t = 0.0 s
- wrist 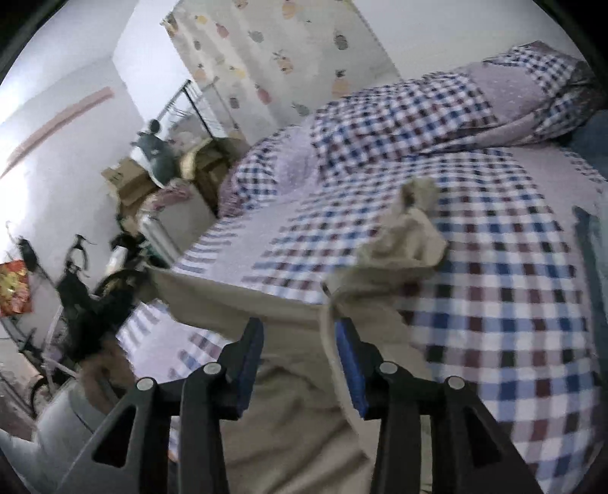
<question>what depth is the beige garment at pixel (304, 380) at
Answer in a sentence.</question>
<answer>That's 0.27 m.</answer>
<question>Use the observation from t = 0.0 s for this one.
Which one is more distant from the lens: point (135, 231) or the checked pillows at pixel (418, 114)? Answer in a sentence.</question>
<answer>Point (135, 231) is further.</answer>
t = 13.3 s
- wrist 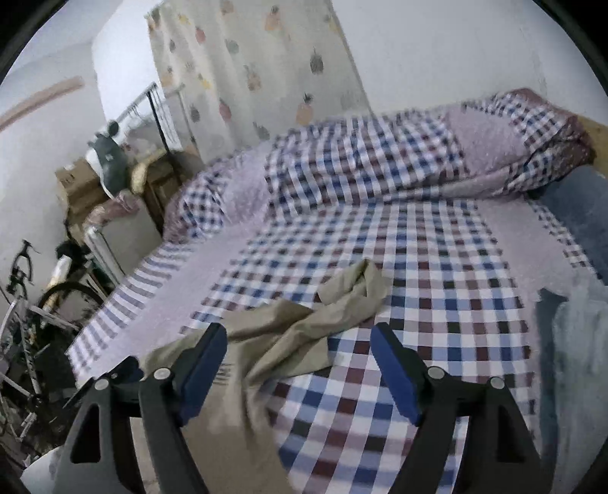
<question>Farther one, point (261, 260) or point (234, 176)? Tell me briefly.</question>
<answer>Point (234, 176).</answer>
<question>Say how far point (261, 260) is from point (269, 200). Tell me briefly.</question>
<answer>Just about 0.26 m.</answer>
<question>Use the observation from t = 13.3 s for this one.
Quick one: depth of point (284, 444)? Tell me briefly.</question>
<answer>Estimated at 0.23 m.</answer>
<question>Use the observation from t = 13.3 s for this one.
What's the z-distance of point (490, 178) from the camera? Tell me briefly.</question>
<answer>Roughly 0.49 m.</answer>
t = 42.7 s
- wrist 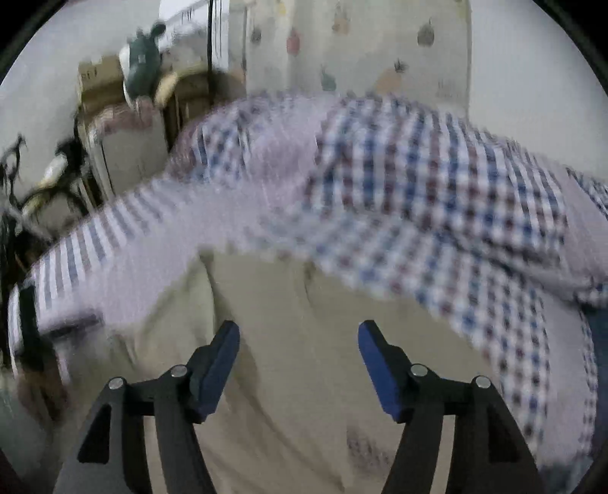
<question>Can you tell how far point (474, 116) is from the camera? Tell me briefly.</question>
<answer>Approximately 0.56 m.</answer>
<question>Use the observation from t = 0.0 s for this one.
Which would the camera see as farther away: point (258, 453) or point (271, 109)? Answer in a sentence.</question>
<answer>Point (271, 109), it's more distant.</answer>
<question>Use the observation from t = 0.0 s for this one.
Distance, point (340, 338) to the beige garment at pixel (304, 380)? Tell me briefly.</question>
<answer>Roughly 0.20 m in a straight line.</answer>
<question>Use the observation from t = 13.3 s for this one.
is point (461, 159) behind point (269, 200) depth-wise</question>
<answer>No</answer>
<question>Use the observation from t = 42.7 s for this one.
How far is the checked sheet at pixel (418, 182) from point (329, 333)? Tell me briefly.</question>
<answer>Somewhere around 0.36 m.</answer>
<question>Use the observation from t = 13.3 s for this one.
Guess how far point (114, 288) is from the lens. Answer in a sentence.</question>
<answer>Its depth is about 1.33 m.</answer>
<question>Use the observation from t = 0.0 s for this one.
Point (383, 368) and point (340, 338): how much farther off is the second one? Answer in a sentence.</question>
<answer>It's 0.03 m deeper.</answer>
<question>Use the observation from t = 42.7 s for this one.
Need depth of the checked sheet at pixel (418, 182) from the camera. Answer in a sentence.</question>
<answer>That's 0.43 m.</answer>
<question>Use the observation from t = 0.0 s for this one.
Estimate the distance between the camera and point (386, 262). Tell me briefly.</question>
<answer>Depth: 0.31 m.</answer>
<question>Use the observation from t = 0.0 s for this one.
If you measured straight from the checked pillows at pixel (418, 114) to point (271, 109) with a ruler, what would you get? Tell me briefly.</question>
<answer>About 1.00 m apart.</answer>
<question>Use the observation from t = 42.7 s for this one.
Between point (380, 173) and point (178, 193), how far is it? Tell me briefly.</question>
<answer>Close to 0.56 m.</answer>
